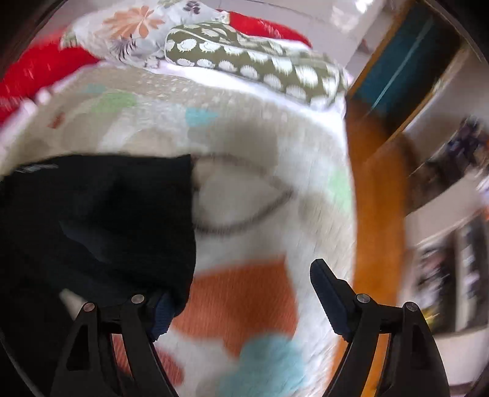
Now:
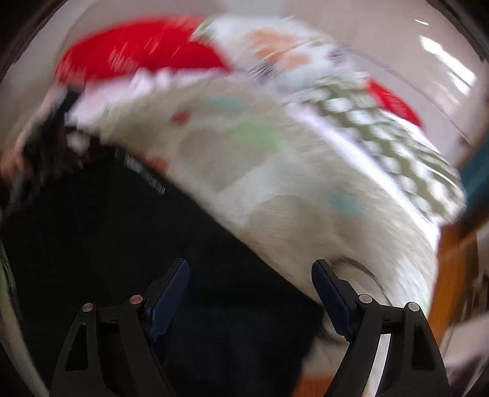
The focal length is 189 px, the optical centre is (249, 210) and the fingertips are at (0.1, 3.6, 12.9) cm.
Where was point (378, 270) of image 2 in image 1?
[252, 156]
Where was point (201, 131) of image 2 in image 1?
[73, 121]
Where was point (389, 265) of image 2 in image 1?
[266, 149]
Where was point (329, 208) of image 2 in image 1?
[187, 124]
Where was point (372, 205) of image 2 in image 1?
[233, 108]
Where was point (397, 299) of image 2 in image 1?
[288, 173]
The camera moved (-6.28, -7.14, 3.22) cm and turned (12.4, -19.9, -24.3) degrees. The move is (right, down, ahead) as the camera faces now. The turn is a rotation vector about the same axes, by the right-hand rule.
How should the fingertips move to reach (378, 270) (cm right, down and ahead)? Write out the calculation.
Same point in image 1: (252, 156)
Lens distortion: too large to triangulate
Depth ~ 18.2 cm
Right of the camera ~ 15.7 cm
Down from the camera ~ 7.3 cm
Offset = (right, down, depth) - fingertips = (15.7, 7.3, 18.2) - (0.1, 3.6, 12.9) = (15.6, 3.7, 5.3) cm
Between the fingers? no
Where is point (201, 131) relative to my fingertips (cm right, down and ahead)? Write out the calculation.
Same point in image 1: (73, 121)
Lens distortion: too large to triangulate
Depth ~ 27.0 cm
Right of the camera ~ -7.4 cm
Down from the camera ~ -12.4 cm
Offset = (right, down, depth) - fingertips = (-7.4, -12.4, 27.0) - (0.1, 3.6, 12.9) = (-7.5, -16.0, 14.1) cm
Between the fingers? no
